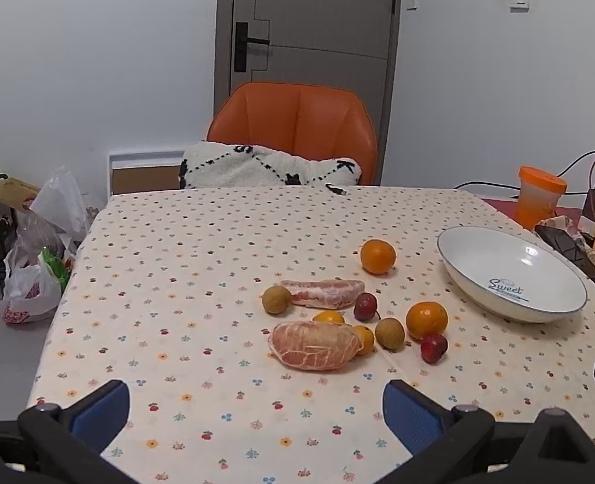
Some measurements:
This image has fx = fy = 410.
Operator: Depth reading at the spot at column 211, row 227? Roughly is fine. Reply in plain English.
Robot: The distance between the camera and the spot at column 211, row 227 comes out to 21 in.
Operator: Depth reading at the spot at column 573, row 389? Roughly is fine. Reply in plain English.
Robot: The distance between the camera and the spot at column 573, row 389 comes out to 12 in.
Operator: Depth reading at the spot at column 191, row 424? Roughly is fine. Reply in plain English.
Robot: The distance between the camera and the spot at column 191, row 424 comes out to 10 in.
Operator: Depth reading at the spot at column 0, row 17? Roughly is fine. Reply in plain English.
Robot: The distance between the camera and the spot at column 0, row 17 comes out to 48 in.
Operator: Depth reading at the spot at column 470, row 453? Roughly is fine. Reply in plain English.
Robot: The distance between the camera and the spot at column 470, row 453 comes out to 3 in.
